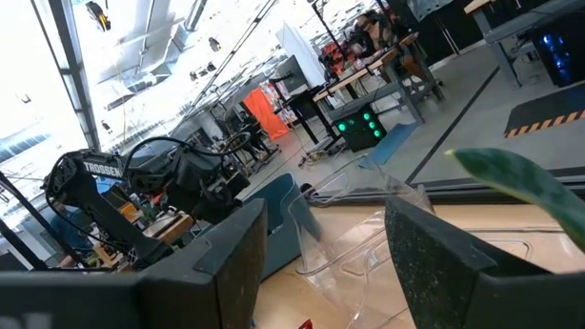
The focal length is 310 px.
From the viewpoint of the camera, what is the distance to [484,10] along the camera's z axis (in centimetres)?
241.0

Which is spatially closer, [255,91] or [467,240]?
[467,240]

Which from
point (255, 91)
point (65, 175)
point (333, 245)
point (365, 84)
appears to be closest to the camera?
point (333, 245)

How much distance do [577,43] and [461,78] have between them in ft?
5.974

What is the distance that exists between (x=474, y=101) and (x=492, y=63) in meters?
0.973

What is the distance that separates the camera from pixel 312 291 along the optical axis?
46.9cm

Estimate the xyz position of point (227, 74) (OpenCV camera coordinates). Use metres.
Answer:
(-1.002, -1.376, 4.746)

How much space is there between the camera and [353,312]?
378mm

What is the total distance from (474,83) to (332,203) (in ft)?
11.355

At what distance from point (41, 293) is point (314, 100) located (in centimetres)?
368.0

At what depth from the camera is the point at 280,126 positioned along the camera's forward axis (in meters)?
4.978

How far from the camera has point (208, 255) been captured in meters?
0.067

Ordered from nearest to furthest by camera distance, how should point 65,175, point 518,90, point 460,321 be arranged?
point 460,321 → point 65,175 → point 518,90

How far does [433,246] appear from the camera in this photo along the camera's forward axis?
7.5 cm

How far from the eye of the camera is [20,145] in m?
3.714

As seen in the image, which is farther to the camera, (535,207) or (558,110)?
(558,110)

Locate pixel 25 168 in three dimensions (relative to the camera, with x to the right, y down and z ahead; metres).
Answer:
(-3.301, 0.048, 3.800)

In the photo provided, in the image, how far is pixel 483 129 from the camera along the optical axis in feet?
7.915

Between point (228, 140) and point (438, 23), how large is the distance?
338.0 cm

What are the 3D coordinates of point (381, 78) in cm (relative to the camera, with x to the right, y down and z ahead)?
(100.5, -96.7, 347.3)

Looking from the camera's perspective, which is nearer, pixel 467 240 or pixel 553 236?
pixel 467 240

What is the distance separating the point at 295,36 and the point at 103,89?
2.914m

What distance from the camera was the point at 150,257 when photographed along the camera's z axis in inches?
26.75
